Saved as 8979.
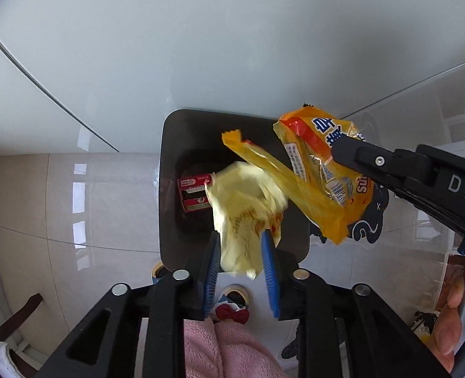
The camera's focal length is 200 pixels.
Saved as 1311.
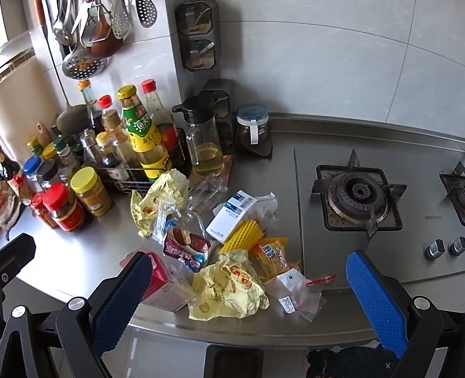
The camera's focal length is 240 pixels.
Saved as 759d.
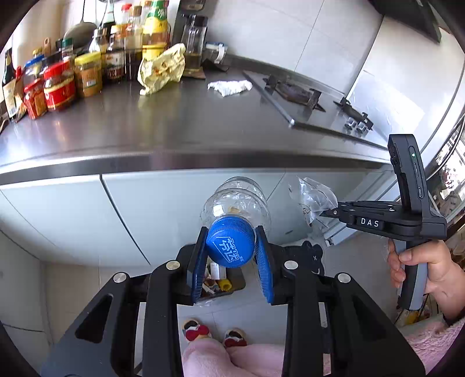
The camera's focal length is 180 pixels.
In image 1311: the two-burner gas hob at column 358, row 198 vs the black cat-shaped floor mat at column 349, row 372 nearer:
the two-burner gas hob
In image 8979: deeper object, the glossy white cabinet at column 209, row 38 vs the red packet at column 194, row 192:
the red packet
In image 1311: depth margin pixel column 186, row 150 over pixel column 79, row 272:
7.1 in
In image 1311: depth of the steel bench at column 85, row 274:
17.2 in
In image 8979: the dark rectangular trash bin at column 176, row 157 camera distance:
9.9 in
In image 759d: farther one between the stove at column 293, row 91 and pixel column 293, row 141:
the stove at column 293, row 91
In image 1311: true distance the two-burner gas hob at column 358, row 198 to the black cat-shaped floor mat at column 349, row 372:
38.2 in
